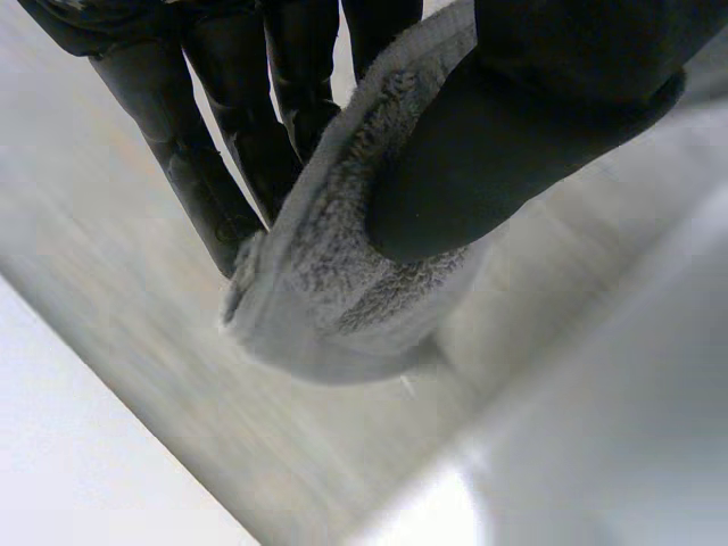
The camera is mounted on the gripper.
point [104, 408] distance from viewpoint (centimetres): 53
depth reading for point [23, 306] (centimetres): 56
est. distance point [205, 419] to point [104, 408] (centimetres): 12
distance camera to point [205, 419] (centimetres): 58
measured depth of point [191, 305] (centimetres): 57
point [74, 170] depth from viewpoint (centimetres): 56
